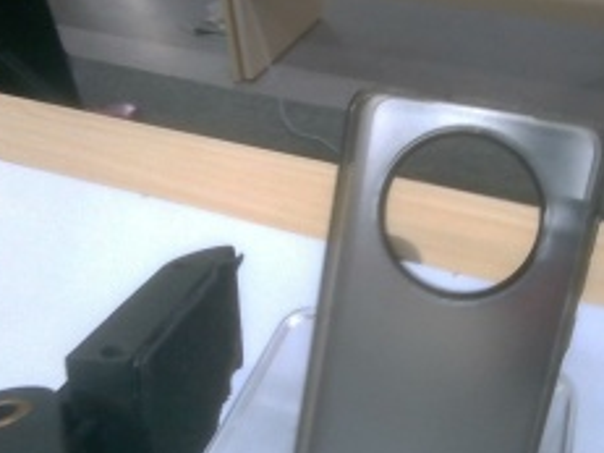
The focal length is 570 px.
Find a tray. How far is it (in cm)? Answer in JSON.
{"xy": [268, 449], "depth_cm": 24.1}
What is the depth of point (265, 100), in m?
1.723
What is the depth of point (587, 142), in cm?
16.3
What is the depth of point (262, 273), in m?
0.314
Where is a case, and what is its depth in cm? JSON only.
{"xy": [443, 346], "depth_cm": 18.5}
